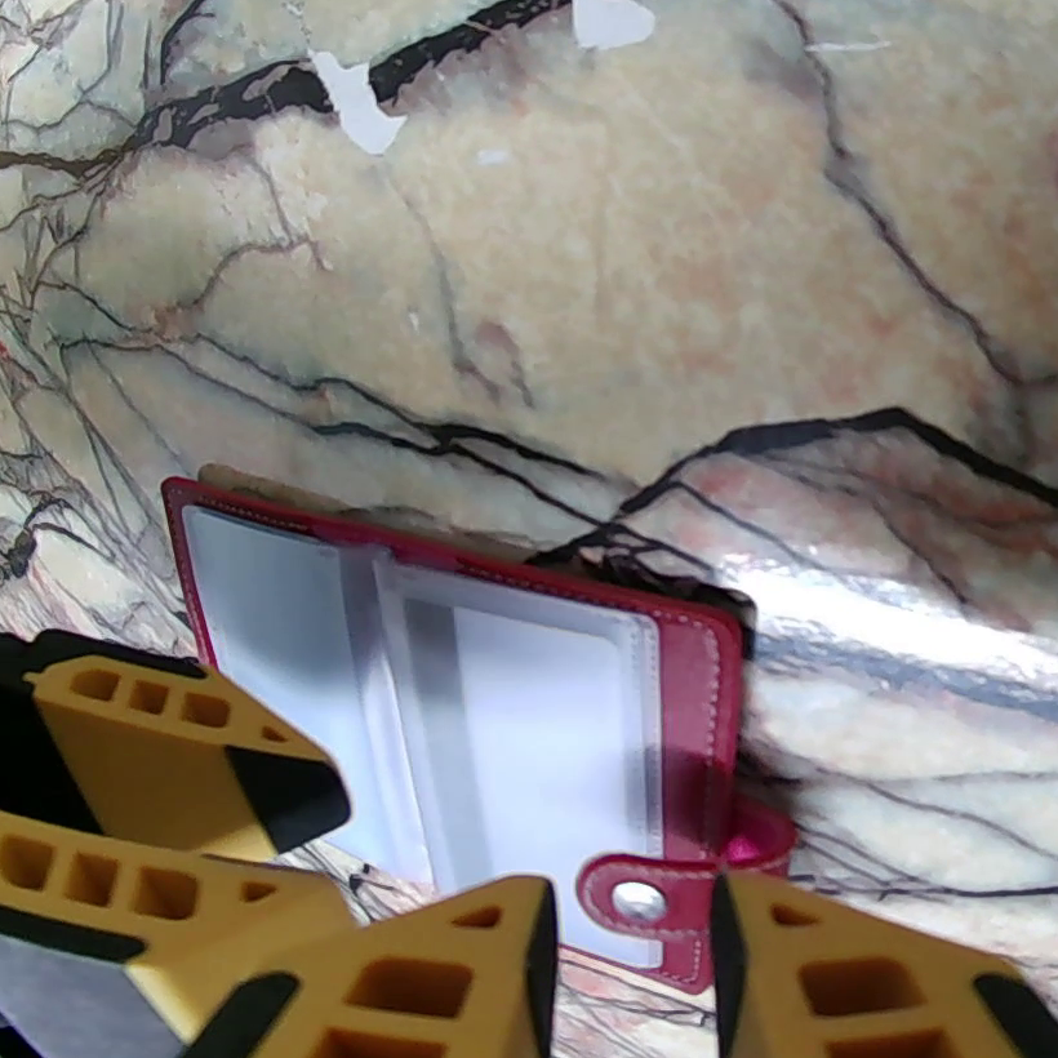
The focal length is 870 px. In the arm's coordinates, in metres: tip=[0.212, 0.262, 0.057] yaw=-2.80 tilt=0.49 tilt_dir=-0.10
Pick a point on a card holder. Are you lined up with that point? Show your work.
Card holder: pixel (507, 719)
Spot straight below the gripper: (806, 622)
Gap right in the picture ≈ -0.055 m
Gap up in the picture ≈ -0.030 m
Picture right, in the arm's axes = (cos(yaw), sin(yaw)) = (cos(-2.80), sin(-2.80)) = (-0.942, -0.335)
Picture up, in the arm's axes = (-sin(yaw), cos(yaw)) = (0.335, -0.942)
Move = gap right * picture right + gap up * picture up = -0.055 * (-0.942, -0.335) + (-0.030) * (0.335, -0.942) = (0.042, 0.047) m
Target = tip + move = (0.212, 0.262) + (0.042, 0.047) = (0.254, 0.309) m
Length of the move = sqrt(0.042^2 + 0.047^2) = 0.063 m
Lined up (within 0.02 m)? 0.063 >= 0.02, so no
